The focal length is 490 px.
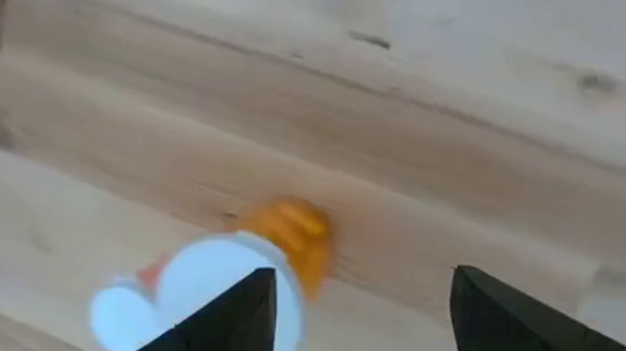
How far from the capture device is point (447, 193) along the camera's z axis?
18.2cm

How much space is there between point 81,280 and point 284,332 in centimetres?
14.4

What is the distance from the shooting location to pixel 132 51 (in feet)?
0.659

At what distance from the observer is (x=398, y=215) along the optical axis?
0.617 ft

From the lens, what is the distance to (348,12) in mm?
177

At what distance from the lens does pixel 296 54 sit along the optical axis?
0.185 metres

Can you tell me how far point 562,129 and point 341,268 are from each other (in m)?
0.097

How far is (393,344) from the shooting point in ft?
0.654

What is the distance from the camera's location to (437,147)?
179mm

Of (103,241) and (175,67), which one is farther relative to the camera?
(103,241)

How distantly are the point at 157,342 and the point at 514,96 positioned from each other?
147 mm

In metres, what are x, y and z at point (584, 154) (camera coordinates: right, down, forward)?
(0.095, -0.007, 0.167)

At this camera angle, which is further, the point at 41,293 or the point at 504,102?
the point at 41,293

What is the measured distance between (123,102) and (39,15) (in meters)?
0.050

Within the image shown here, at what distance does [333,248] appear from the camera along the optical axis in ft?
0.646

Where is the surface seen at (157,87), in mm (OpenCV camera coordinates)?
(-64, -36, 201)

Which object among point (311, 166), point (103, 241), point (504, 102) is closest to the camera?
point (504, 102)

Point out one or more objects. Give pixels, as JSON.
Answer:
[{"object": "orange bottle", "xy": [227, 281]}]
